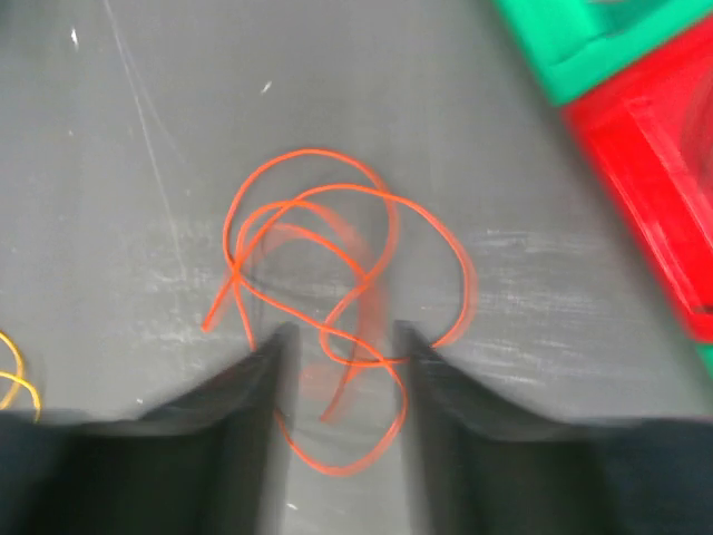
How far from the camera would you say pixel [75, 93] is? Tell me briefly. 9.6 inches or so.
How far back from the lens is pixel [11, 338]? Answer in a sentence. Its depth is about 10.7 inches.
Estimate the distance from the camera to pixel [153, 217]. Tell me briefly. Around 9.8 inches.
